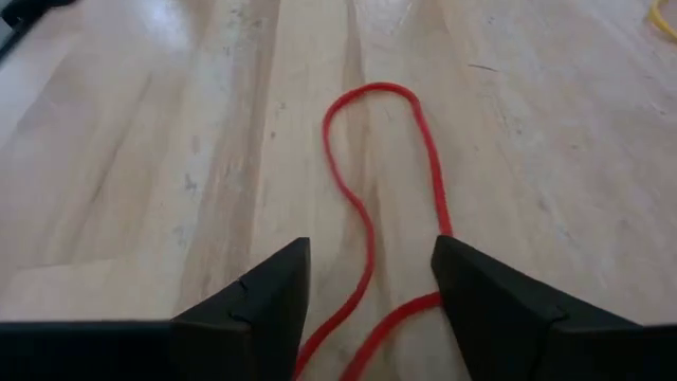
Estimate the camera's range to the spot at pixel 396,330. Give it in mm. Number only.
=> 111
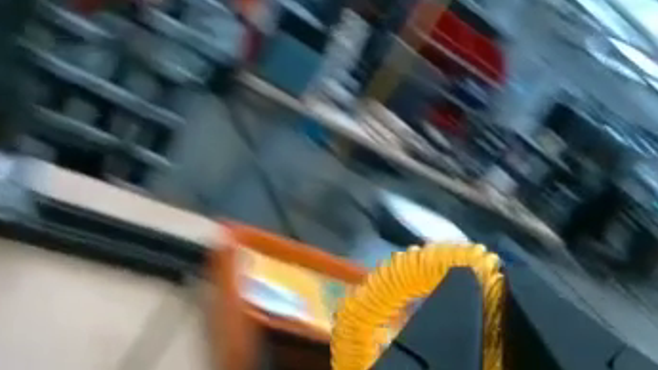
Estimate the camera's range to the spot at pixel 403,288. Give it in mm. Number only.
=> 112
